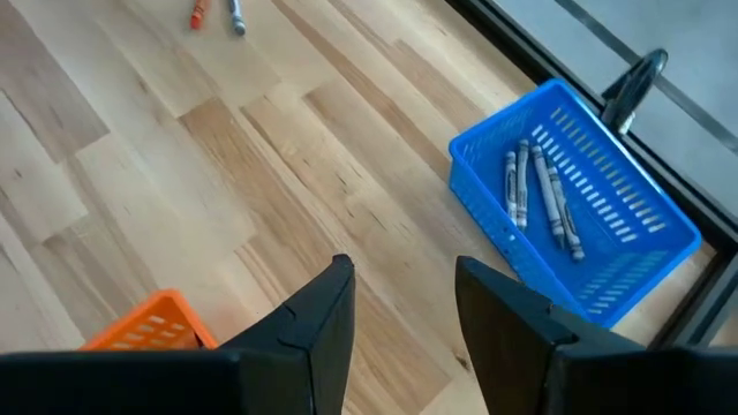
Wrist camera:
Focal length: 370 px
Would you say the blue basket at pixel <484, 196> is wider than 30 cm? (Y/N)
N.

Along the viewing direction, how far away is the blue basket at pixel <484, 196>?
25.2 cm.

